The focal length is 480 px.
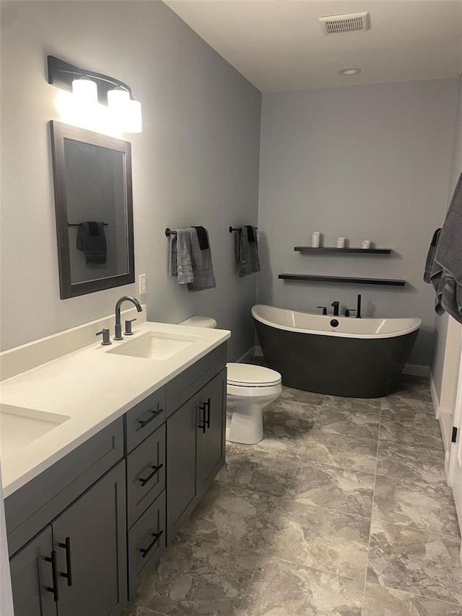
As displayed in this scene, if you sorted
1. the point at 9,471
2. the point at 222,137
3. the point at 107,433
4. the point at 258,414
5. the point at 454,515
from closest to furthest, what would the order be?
the point at 9,471
the point at 107,433
the point at 454,515
the point at 258,414
the point at 222,137

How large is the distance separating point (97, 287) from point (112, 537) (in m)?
1.17

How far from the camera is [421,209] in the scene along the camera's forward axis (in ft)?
14.4

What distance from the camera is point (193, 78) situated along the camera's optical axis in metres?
3.19

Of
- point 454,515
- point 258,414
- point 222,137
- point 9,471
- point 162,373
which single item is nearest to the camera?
point 9,471

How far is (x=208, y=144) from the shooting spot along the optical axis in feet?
11.6

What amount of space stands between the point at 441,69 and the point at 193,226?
96.3 inches

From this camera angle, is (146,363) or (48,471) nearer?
(48,471)

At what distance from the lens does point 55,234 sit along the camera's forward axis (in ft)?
6.77

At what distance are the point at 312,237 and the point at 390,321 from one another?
111 cm

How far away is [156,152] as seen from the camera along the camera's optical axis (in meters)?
2.83

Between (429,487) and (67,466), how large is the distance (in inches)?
84.8

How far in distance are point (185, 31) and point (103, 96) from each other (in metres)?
1.12

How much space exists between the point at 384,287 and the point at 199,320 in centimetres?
212

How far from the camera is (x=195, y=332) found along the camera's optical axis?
8.49 feet

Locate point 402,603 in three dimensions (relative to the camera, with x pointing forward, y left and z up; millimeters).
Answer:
(1922, -683, -1176)

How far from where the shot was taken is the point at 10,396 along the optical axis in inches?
66.2

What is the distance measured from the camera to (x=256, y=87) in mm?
4465

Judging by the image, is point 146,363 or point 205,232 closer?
point 146,363

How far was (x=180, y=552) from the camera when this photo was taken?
2.17 meters

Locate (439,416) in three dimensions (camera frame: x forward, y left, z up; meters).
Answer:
(3.54, -1.53, -0.79)

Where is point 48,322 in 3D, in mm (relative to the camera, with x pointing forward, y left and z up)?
(2057, 777, -62)

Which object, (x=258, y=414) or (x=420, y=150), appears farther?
(x=420, y=150)
